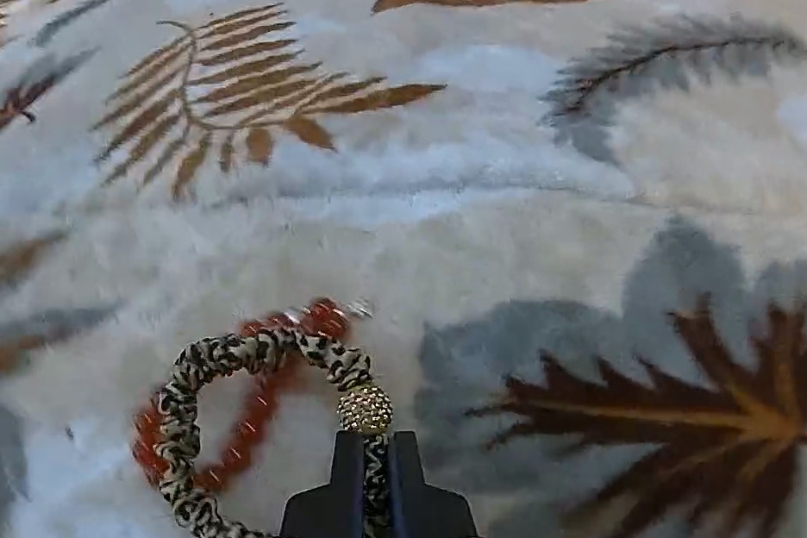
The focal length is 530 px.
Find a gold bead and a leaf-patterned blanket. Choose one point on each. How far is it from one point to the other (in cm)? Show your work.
Gold bead: pixel (365, 409), depth ≈ 12.4 cm
Leaf-patterned blanket: pixel (710, 278), depth ≈ 13.5 cm
Difference across the image ≈ 10.9 cm
Depth difference = 13.5 − 12.4 = 1.1 cm
Straight-line distance = √(difference across the image² + depth difference²) = √(10.9² + 1.1²) = 11.0 cm
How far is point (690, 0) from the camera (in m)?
0.23
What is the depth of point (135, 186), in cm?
18.6
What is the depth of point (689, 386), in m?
0.12
